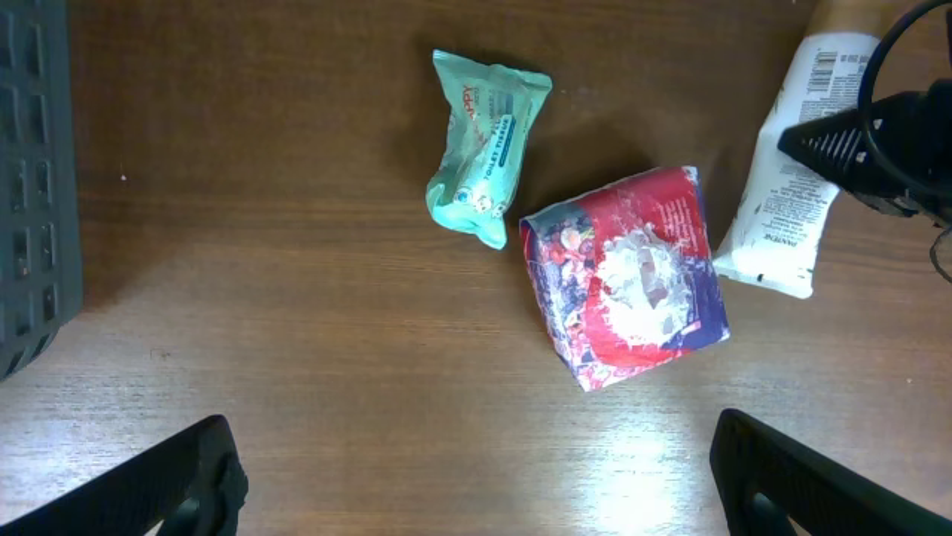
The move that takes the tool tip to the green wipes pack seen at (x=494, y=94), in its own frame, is 1.1 centimeters to the right, 3.6 centimeters up and 26.0 centimeters forward.
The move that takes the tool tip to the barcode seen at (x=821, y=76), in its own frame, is 23.0 centimeters to the right, 4.7 centimeters up and 27.3 centimeters forward.
